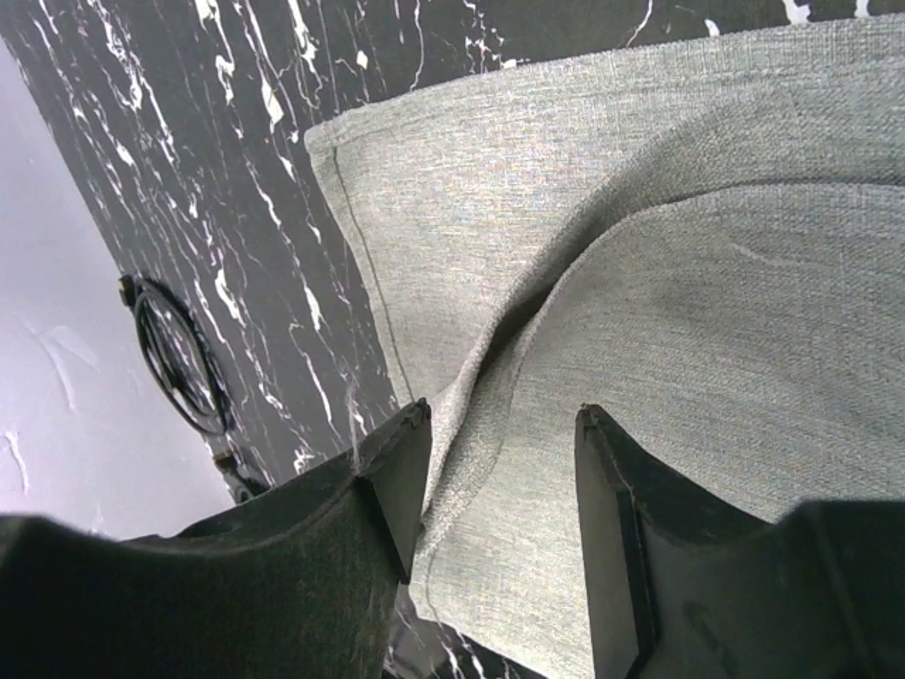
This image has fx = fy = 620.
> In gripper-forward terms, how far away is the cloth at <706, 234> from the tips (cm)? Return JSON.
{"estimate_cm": 4.1}
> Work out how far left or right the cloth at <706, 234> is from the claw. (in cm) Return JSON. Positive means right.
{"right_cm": 5.4}
